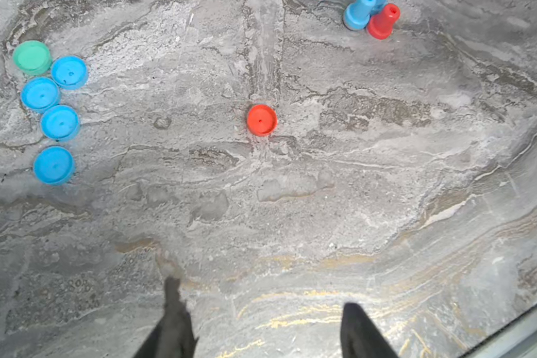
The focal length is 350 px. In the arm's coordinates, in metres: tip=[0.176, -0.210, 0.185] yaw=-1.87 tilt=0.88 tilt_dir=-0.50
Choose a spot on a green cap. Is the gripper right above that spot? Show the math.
Green cap: pixel (32, 57)
Going straight down, the gripper lands at: (211, 296)
Error right in the picture ≈ -0.153 m
Error up in the picture ≈ 0.166 m
Picture right, in the arm's axes = (cos(yaw), sin(yaw)) = (cos(-1.87), sin(-1.87)) = (-0.295, -0.956)
Picture up, in the arm's axes = (-sin(yaw), cos(yaw)) = (0.956, -0.295)
Move = error right · picture right + error up · picture up = -0.153 · (-0.295, -0.956) + 0.166 · (0.956, -0.295) = (0.204, 0.097) m
Goal = tip + move = (0.176, -0.210) + (0.204, 0.097) = (0.380, -0.113) m
Distance to move = √(0.204² + 0.097²) = 0.226 m
Lined up (within 0.02 m)? 0.226 ≥ 0.02, so no
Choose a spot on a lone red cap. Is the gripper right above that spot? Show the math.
Lone red cap: pixel (262, 119)
Going straight down, the gripper lands at: (211, 296)
Error right in the picture ≈ 0.037 m
Error up in the picture ≈ 0.133 m
Picture right, in the arm's axes = (cos(yaw), sin(yaw)) = (cos(-1.87), sin(-1.87)) = (-0.295, -0.956)
Picture up, in the arm's axes = (-sin(yaw), cos(yaw)) = (0.956, -0.295)
Move = error right · picture right + error up · picture up = 0.037 · (-0.295, -0.956) + 0.133 · (0.956, -0.295) = (0.116, -0.075) m
Goal = tip + move = (0.176, -0.210) + (0.116, -0.075) = (0.292, -0.285) m
Distance to move = √(0.116² + (-0.075)²) = 0.138 m
Lined up (within 0.02 m)? 0.138 ≥ 0.02, so no
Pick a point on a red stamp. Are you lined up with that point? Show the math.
Red stamp: pixel (384, 21)
Going straight down, the gripper lands at: (211, 296)
Error right in the picture ≈ 0.155 m
Error up in the picture ≈ 0.232 m
Picture right, in the arm's axes = (cos(yaw), sin(yaw)) = (cos(-1.87), sin(-1.87)) = (-0.295, -0.956)
Picture up, in the arm's axes = (-sin(yaw), cos(yaw)) = (0.956, -0.295)
Move = error right · picture right + error up · picture up = 0.155 · (-0.295, -0.956) + 0.232 · (0.956, -0.295) = (0.176, -0.217) m
Goal = tip + move = (0.176, -0.210) + (0.176, -0.217) = (0.352, -0.427) m
Distance to move = √(0.176² + (-0.217)²) = 0.279 m
Lined up (within 0.02 m)? 0.279 ≥ 0.02, so no
